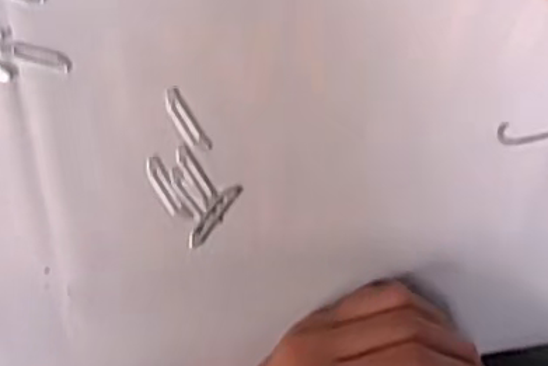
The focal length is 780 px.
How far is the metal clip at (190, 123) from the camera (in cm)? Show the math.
Edge pixels: (167, 89), (206, 151)
Real span ≈ 3.5 cm
Apparent span = √((206 − 167)² + (151 − 89)²) = 73 px
Depth = focal length × real span / apparent span = 780 × 3.5 / 73 = 37.4 cm
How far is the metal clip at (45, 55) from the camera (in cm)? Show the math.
Edge pixels: (11, 48), (72, 65)
Real span ≈ 3.1 cm
Apparent span = √((72 − 11)² + (65 − 48)²) = 63 px
Depth = focal length × real span / apparent span = 780 × 3.1 / 63 = 38.4 cm
